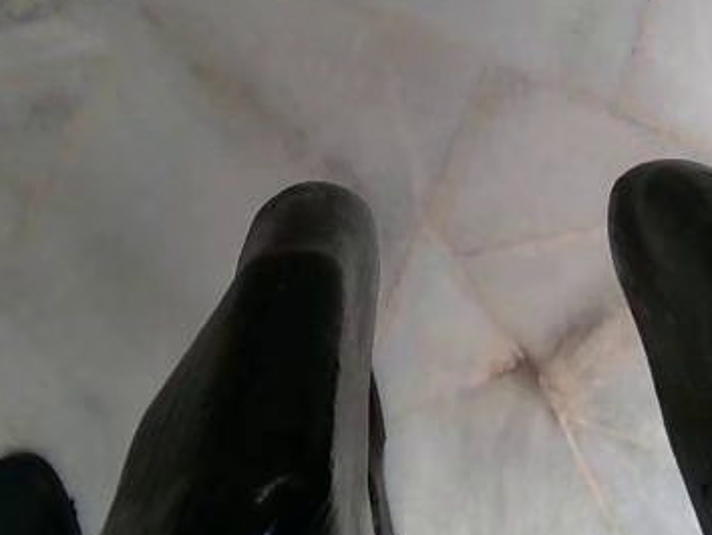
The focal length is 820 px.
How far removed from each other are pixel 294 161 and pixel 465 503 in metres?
0.306

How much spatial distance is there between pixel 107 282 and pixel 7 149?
146 mm

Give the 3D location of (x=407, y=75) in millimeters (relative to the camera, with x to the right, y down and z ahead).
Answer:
(43, -160, 663)

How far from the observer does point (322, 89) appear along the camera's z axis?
671 mm

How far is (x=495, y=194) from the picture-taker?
2.143ft

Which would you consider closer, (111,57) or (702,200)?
(702,200)

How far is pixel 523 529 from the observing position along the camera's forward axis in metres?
0.647

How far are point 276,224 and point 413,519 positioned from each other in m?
0.610

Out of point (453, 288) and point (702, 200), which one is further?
point (453, 288)

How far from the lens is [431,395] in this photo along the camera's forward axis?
65.7cm

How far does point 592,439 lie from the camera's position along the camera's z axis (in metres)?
0.642

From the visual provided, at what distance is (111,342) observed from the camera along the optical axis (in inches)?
26.97

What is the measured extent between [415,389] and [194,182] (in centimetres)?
25.0

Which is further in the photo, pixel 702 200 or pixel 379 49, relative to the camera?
pixel 379 49

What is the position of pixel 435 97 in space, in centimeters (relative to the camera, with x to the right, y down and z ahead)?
(6.6, -14.1, 66.0)

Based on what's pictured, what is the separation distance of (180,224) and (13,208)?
0.475ft

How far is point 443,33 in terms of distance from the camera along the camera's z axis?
25.98 inches

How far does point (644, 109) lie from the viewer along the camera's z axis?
64.0 cm

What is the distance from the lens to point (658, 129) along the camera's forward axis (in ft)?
2.096

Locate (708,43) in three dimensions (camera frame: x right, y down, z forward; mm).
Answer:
(291, -184, 635)

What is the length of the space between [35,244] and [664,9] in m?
0.561
